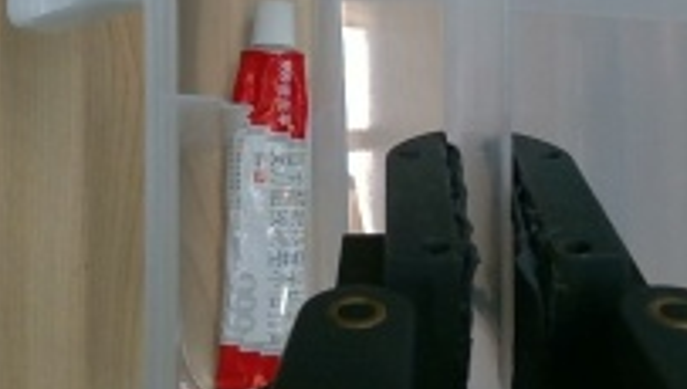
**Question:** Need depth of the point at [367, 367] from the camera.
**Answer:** 6.4 cm

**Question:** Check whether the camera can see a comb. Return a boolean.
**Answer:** False

